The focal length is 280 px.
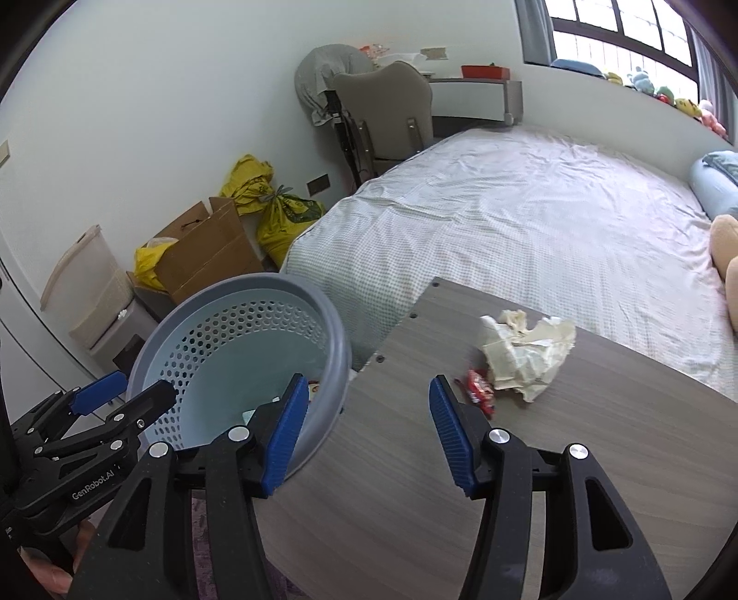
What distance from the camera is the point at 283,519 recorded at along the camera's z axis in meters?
0.16

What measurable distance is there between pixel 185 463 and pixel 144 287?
1.00m

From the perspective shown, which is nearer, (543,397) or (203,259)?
(543,397)

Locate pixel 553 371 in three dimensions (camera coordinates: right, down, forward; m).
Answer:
(0.131, 0.045, 0.168)

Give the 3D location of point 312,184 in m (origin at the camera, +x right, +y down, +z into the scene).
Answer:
(-0.336, -0.727, 1.523)

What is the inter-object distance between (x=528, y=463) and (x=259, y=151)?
150.8 centimetres

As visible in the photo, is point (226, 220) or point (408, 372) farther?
point (226, 220)

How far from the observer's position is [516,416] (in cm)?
18.2

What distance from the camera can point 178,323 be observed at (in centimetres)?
30.7

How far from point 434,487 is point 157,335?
342mm

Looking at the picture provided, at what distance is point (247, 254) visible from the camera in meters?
1.05

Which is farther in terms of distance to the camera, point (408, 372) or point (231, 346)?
point (231, 346)

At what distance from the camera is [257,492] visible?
0.06 meters

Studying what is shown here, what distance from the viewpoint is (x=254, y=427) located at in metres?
0.08

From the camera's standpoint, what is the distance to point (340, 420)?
0.21 metres

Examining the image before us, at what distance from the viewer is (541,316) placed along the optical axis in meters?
0.24

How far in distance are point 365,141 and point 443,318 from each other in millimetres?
1230

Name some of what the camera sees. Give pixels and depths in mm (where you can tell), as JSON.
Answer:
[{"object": "small red wrapper", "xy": [479, 391], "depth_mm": 188}, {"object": "crumpled cream paper", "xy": [525, 351], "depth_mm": 179}, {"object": "wooden table", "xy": [645, 454]}, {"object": "basket", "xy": [258, 285], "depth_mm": 332}, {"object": "bed", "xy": [530, 222], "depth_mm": 501}]
